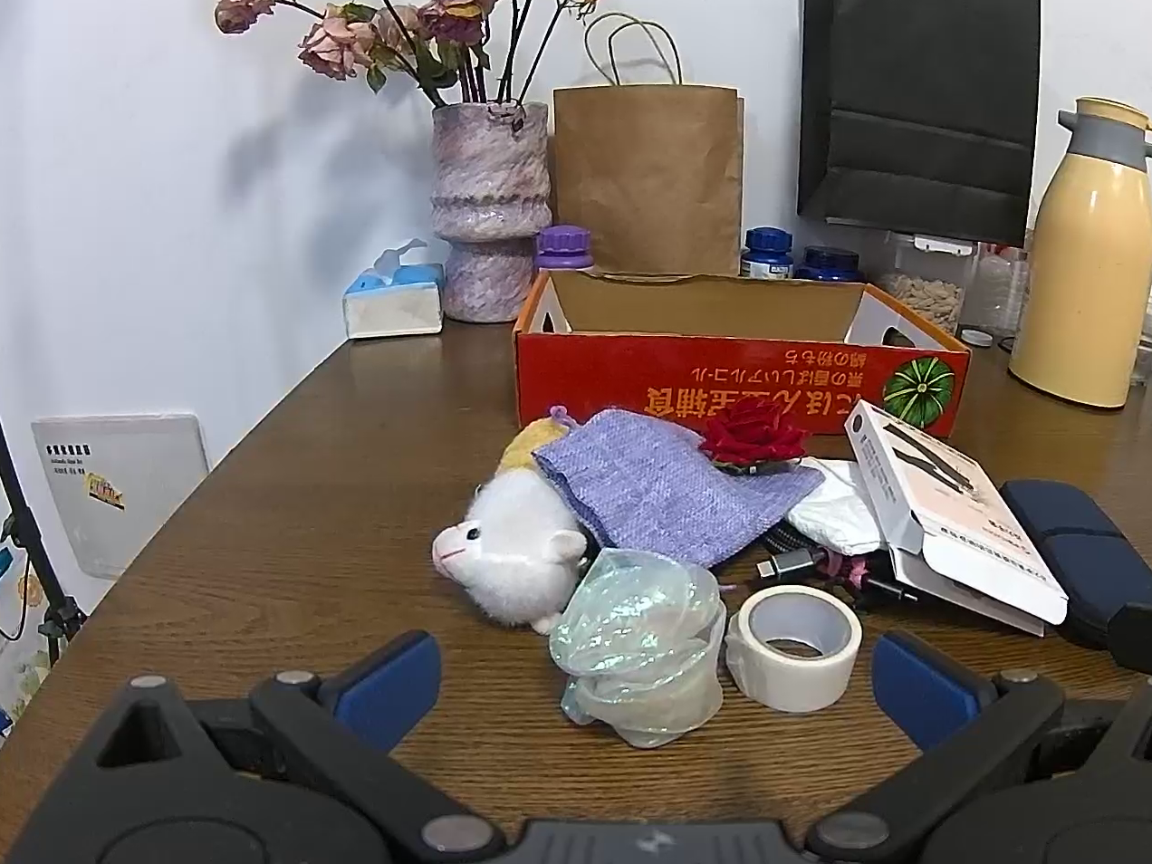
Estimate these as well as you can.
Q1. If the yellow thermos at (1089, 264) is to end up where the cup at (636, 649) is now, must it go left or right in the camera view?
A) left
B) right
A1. A)

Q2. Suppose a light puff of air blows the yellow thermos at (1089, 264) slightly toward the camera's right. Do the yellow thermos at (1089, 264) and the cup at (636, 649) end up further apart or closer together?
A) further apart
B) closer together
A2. A)

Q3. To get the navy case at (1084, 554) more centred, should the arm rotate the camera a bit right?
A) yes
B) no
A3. A)

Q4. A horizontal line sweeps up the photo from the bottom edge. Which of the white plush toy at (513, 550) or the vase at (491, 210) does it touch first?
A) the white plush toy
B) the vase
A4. A)

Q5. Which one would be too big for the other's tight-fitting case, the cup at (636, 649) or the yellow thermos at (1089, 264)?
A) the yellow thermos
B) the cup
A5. A)

